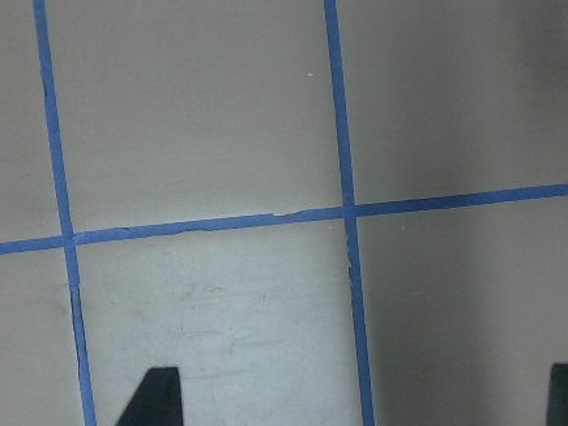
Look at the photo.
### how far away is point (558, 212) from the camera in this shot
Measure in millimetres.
491 mm

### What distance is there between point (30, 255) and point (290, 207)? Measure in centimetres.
22.3 cm

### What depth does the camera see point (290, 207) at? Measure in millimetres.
506 mm

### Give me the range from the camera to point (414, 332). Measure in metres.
0.499 m

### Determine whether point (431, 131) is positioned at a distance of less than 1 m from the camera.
Yes

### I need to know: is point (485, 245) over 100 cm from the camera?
No

